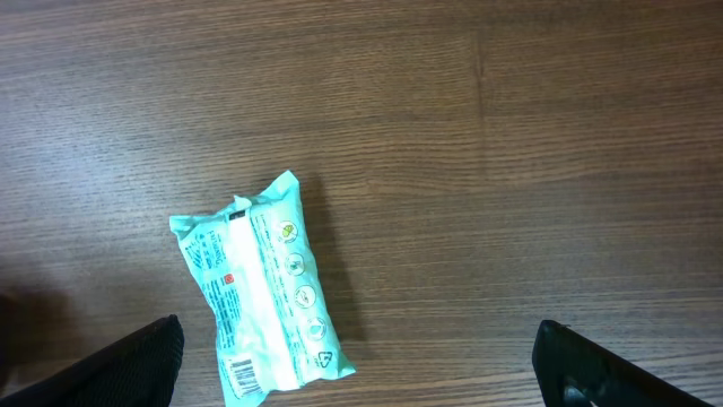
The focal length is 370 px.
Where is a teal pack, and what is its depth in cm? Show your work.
Position in the image: (244, 243)
Endpoints: (211, 307), (316, 274)
Span in pixels = √((316 - 211)² + (307 - 274)²) = 110 px
Physical span ≈ 6.4 cm
Distance from the camera = focal length × physical span / span in pixels = 370 × 6.4 / 110 = 21.5 cm
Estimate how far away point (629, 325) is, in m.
0.229
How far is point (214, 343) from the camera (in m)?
0.236
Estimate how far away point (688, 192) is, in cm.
22.9
